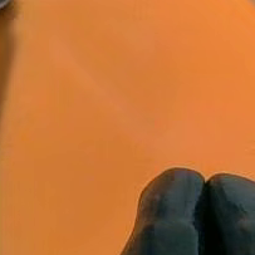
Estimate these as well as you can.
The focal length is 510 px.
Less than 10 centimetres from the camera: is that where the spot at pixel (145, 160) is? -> No
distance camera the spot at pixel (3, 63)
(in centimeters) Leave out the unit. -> 20.6
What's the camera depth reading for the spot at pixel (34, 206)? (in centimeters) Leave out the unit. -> 16.0
